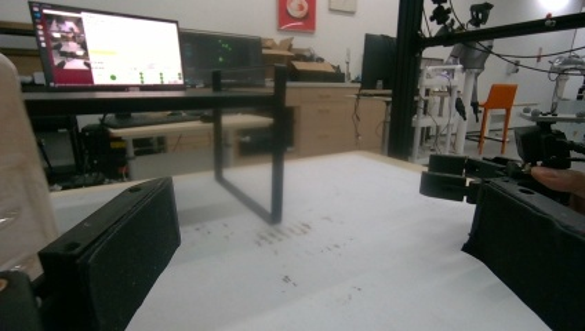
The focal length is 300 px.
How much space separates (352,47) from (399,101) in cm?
245.8

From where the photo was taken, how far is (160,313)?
0.22 meters

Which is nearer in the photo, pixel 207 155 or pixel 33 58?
pixel 207 155

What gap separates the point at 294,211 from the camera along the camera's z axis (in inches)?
15.54

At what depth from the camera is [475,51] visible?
2707 millimetres

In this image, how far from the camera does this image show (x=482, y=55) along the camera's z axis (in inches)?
107.56

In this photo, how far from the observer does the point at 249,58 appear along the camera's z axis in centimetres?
187.4

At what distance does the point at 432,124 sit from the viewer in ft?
8.63

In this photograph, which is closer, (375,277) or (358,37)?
(375,277)

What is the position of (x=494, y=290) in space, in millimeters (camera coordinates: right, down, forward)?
(167, 103, 246)

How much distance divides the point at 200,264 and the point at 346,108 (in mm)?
3143

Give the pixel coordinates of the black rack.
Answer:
(249, 148)

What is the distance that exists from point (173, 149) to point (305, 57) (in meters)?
1.70

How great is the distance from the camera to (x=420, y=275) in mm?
265

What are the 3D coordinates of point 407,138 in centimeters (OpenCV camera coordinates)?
(59.2, -14.2, 154.5)

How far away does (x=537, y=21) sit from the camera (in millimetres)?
957

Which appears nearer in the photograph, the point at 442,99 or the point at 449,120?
the point at 449,120

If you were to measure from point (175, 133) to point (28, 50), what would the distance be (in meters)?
2.00
